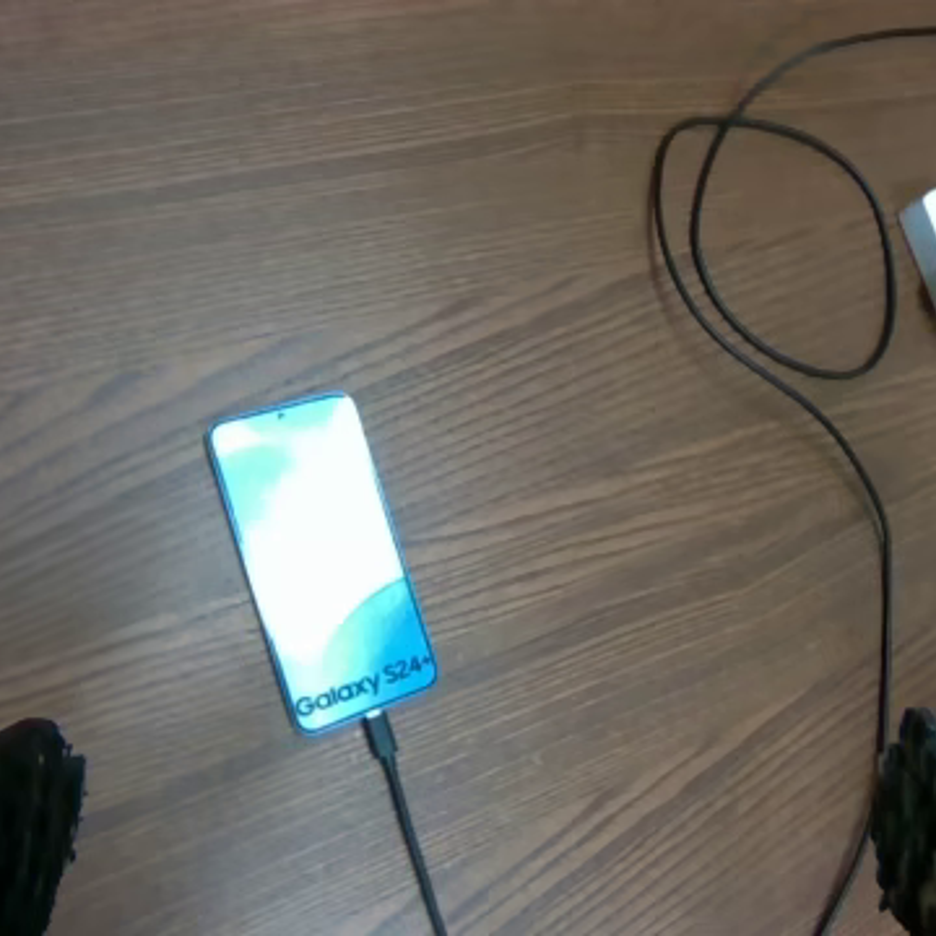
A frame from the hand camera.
Determine whether the phone located at (308, 508) is positioned to the right of the gripper in the frame. Answer: no
Along the approach direction, how far is the phone located at (308, 508) past the fingertips? Answer: 298 millimeters
